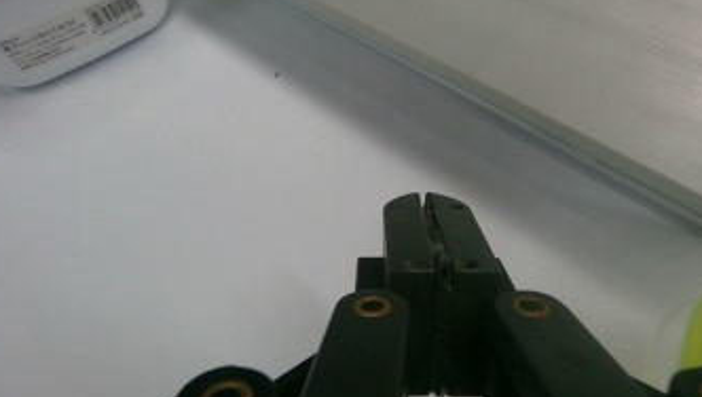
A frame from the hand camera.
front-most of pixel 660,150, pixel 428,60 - Pixel 660,150
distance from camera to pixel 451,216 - 9.9 cm
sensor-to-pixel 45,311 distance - 18.6 cm
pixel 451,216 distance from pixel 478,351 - 3.1 cm
